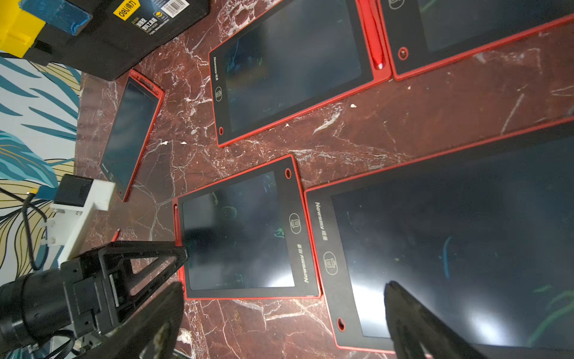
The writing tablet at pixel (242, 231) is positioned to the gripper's left.
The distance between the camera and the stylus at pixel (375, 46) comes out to 194 millimetres.
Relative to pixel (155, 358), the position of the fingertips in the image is higher.
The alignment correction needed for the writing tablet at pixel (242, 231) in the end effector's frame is 52 millimetres left and 83 millimetres down.
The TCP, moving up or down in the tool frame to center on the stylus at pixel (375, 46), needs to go 106 millimetres up.
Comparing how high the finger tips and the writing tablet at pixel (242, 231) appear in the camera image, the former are lower.
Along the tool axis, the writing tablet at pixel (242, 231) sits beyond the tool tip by 137 millimetres.
